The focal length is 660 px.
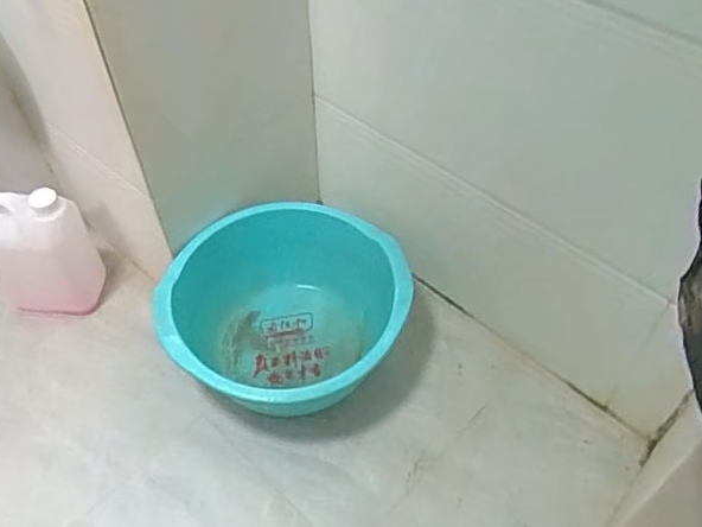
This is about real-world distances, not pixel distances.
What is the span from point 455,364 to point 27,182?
73.8cm

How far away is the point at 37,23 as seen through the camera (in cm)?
78.0

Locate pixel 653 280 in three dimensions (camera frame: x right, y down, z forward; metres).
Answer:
(0.353, 0.020, 0.784)

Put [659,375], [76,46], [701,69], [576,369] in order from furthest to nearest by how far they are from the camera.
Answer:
[576,369], [659,375], [76,46], [701,69]

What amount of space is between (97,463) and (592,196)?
75.0cm

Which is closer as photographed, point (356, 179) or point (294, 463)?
point (294, 463)

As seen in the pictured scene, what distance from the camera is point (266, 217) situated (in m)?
1.03

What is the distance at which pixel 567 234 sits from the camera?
2.760ft

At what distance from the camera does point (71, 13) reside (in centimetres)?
69.7

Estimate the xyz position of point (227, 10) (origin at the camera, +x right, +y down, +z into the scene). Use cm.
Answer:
(-16.5, -33.6, 87.2)

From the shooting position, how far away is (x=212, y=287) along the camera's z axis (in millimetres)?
1079

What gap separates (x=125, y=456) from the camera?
3.066 ft

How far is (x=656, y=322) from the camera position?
0.82 metres

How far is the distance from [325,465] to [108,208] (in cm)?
52.5

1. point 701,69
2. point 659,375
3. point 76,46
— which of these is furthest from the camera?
point 659,375

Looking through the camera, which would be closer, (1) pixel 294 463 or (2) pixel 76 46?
(2) pixel 76 46

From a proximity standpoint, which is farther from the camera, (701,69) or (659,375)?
(659,375)

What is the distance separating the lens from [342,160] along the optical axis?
1.09m

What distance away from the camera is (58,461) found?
3.038 ft

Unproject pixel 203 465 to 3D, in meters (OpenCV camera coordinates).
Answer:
(-0.210, 0.287, 0.932)

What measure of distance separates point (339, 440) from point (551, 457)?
0.980 feet

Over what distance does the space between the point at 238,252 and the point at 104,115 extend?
0.33m

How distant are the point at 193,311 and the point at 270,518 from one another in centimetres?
35.9
